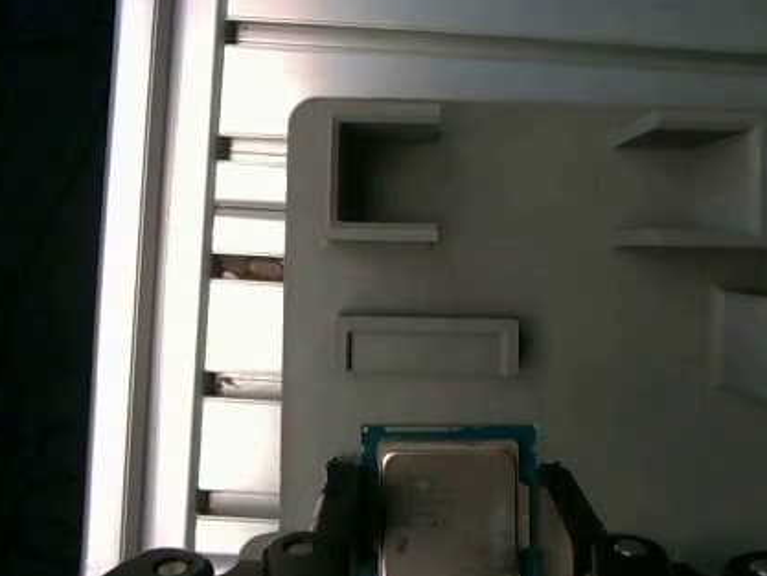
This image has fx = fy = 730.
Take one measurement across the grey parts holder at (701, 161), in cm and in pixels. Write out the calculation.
Physical size ≈ 3.8 cm
Opposite edges: (690, 111), (690, 247)
Size in pixels = 247 − 111 = 136 px
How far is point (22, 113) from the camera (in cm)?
106.9
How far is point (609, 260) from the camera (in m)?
0.240
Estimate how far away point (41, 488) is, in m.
1.064
